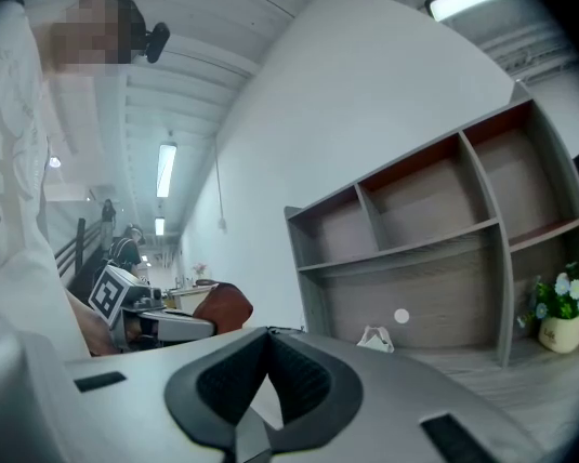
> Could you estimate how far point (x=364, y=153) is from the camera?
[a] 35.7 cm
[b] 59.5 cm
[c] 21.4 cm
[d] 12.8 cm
b
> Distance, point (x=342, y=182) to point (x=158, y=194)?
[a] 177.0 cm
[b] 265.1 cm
b
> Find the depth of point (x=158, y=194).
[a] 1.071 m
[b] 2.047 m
b
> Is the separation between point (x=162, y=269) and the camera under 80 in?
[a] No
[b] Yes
a
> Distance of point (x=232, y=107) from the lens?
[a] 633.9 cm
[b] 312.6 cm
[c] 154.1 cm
c
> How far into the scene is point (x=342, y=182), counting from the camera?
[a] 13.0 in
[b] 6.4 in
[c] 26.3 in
c
